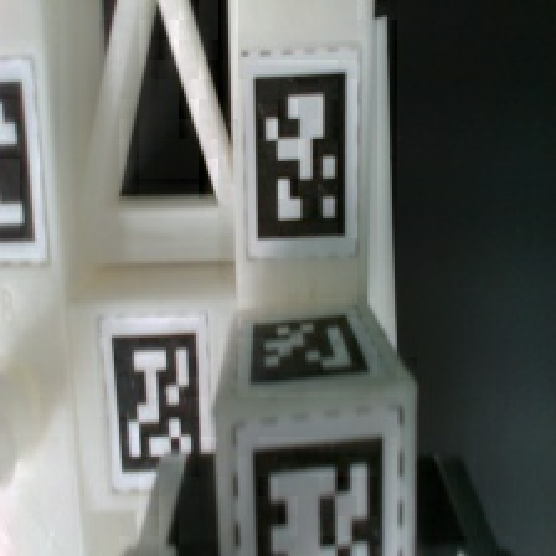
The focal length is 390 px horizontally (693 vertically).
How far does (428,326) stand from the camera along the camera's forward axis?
17.2 cm

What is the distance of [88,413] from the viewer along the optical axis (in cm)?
8.8

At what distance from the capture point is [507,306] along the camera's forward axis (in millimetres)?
170

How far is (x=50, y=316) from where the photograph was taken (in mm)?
84

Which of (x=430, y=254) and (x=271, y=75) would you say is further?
(x=430, y=254)

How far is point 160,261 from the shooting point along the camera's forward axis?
10.0 centimetres

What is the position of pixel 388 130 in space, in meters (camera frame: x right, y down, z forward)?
(0.041, -0.031, 0.151)

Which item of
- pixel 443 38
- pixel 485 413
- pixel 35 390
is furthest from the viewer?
pixel 485 413

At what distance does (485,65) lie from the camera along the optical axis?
0.515 ft

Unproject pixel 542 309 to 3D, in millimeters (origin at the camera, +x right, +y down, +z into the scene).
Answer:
(112, 9, 169)

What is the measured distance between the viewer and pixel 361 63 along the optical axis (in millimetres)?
87

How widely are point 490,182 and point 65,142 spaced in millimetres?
154

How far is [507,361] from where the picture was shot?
6.81 inches

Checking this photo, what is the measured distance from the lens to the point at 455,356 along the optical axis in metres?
0.173

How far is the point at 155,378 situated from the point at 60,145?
0.116ft

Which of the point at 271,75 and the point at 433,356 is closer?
the point at 271,75

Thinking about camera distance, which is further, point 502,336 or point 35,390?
point 502,336

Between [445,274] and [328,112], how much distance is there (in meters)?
0.102

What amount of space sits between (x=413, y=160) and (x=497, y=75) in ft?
0.121

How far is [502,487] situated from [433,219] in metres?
0.079

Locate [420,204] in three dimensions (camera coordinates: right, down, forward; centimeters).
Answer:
(5.8, -1.6, 16.5)

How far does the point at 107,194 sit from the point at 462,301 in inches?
5.62

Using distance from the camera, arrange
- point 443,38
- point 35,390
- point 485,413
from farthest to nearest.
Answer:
point 485,413
point 443,38
point 35,390
